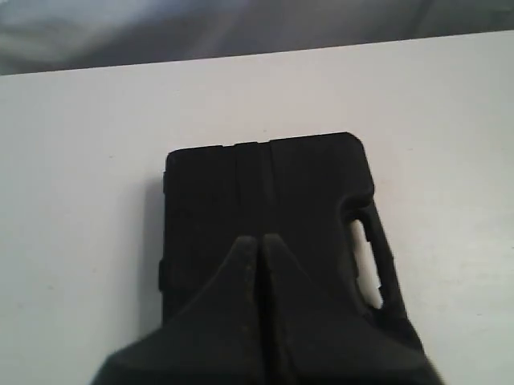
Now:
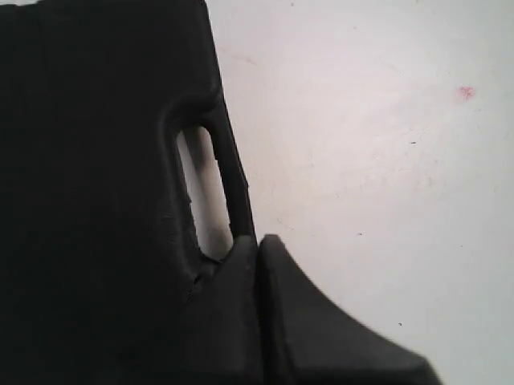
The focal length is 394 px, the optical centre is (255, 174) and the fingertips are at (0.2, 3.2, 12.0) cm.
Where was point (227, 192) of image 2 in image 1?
[378, 262]
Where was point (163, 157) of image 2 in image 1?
[340, 229]
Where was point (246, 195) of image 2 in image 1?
[393, 264]
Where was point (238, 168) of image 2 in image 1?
[386, 244]
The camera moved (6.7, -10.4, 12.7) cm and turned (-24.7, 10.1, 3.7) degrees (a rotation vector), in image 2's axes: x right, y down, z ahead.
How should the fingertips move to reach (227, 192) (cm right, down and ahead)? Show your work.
Match in image 1: (378, 262)
Lens distortion: small
Without the rotation = (378, 262) rotated by (24.7, -10.1, -3.7) degrees = (304, 83)
Parallax in y = 83 - 192 = -109 px
Pixels from centre = 83 - 174 = -91 px
Depth = (focal length * move down - pixels from centre * move ahead) / parallax = (394 * (-10.4) - (-91) * 12.7) / (-109) = (-4097.6 - (-1155.7)) / (-109) = -2941.9 / (-109) = 27.0 cm
Right of the camera = (x - centre x) * depth / focal length = (227 - 255) * 27.0 / 394 = -1.9 cm
Down from the camera = (y - centre y) * depth / focal length = (192 - 174) * 27.0 / 394 = 1.2 cm
From the fingertips = (right, down, depth) - fingertips = (-1.9, 1.2, 27.0) - (0.2, 3.2, 12.0) = (-2.1, -2.0, 15.0) cm
Is that point where the fingertips would close? no
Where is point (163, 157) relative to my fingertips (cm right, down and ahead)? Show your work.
Match in image 1: (340, 229)
Lens distortion: small
Without the rotation = (340, 229) rotated by (24.7, -10.1, -3.7) degrees = (268, 52)
Parallax in x = 268 - 163 = 105 px
Pixels from centre = 268 - 255 = 13 px
Depth = (focal length * move right - pixels from centre * move ahead) / parallax = (394 * 6.7 - 13 * 12.7) / 105 = (2639.8 - 165.1) / 105 = 2474.7 / 105 = 23.6 cm
Right of the camera = (x - centre x) * depth / focal length = (163 - 255) * 23.6 / 394 = -5.5 cm
Down from the camera = (y - centre y) * depth / focal length = (157 - 174) * 23.6 / 394 = -1.0 cm
From the fingertips = (right, down, depth) - fingertips = (-5.5, -1.0, 23.6) - (0.2, 3.2, 12.0) = (-5.7, -4.2, 11.6) cm
Is that point where the fingertips would close? no
